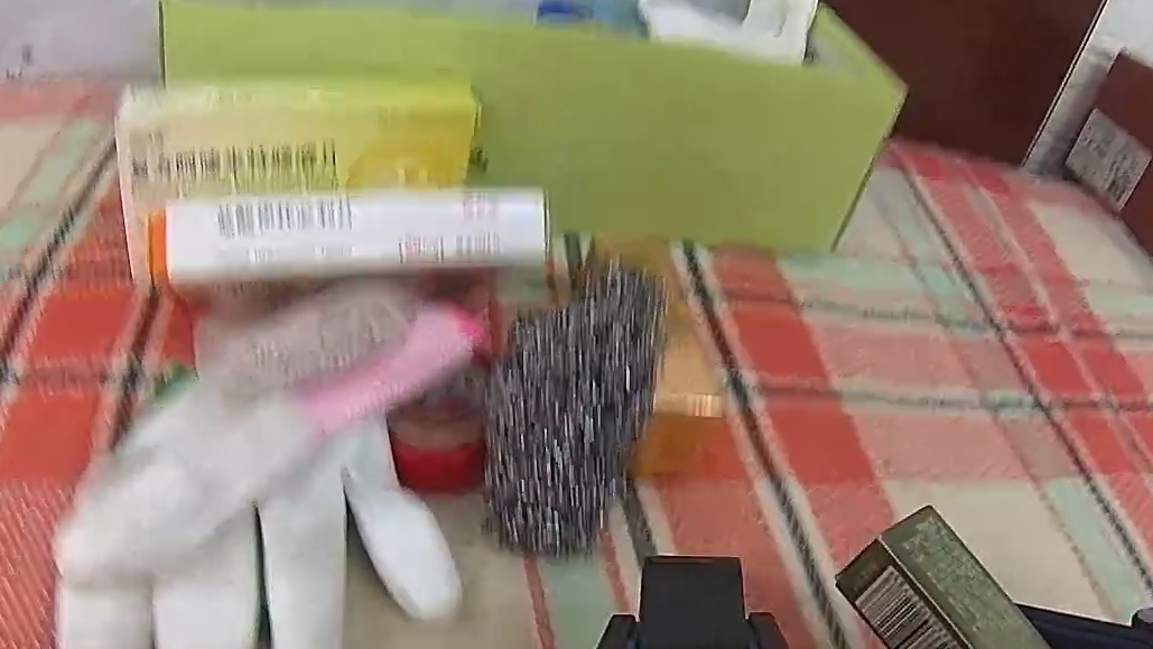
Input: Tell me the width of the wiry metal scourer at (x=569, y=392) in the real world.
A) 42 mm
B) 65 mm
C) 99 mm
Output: A)
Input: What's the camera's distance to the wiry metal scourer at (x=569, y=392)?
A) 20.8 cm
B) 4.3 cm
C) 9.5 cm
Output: A)
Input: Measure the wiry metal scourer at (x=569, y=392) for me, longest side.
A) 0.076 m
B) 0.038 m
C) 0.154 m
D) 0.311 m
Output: A)
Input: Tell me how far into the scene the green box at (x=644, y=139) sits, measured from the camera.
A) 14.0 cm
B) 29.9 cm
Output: B)
